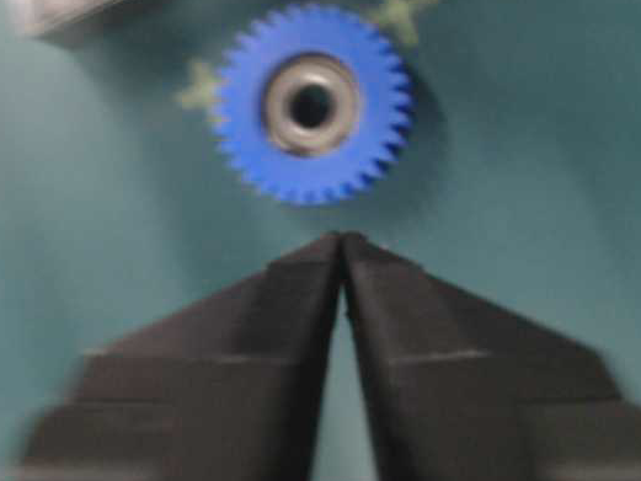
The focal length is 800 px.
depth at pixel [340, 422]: 27 cm
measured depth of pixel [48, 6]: 26 cm
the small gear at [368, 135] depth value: 25 cm
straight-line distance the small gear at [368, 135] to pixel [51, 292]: 13 cm
